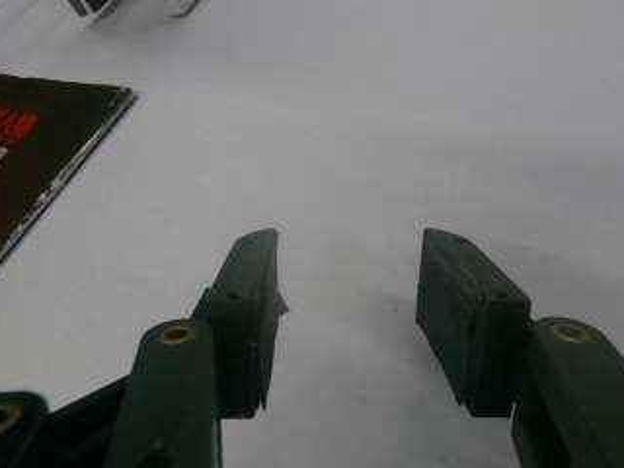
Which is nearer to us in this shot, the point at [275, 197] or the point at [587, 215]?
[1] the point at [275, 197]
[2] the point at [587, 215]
2
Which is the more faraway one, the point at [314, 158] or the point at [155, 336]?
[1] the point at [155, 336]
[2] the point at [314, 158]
2
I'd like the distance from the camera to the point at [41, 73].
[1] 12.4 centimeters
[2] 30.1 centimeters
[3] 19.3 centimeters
2
